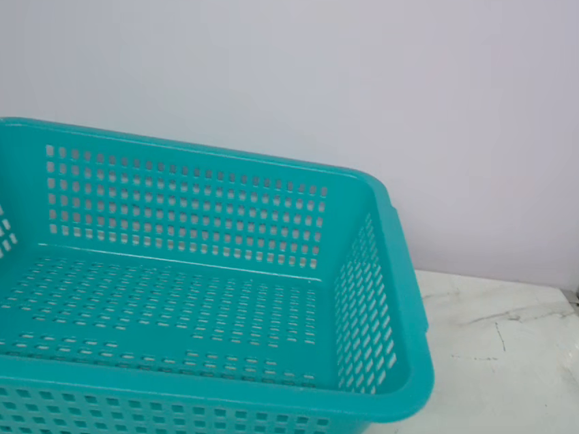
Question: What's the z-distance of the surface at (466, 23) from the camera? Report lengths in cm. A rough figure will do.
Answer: 41

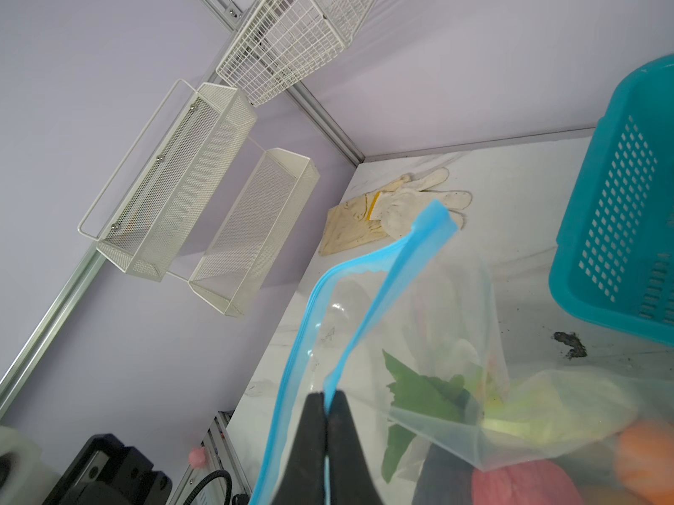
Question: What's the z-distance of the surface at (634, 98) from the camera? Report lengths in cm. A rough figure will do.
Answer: 30

